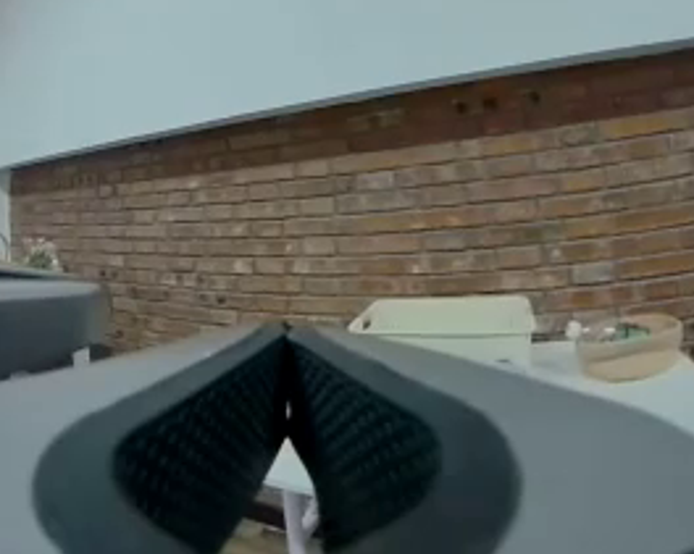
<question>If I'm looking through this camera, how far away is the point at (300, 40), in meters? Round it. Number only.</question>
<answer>0.91</answer>
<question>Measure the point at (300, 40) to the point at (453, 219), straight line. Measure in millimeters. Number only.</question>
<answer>629</answer>
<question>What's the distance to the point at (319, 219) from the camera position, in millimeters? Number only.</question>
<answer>1150</answer>
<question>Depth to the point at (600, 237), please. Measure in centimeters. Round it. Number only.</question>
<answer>92</answer>
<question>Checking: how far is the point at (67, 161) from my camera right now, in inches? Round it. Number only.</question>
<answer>59</answer>
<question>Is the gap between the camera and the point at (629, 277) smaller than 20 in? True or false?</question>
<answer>False.</answer>
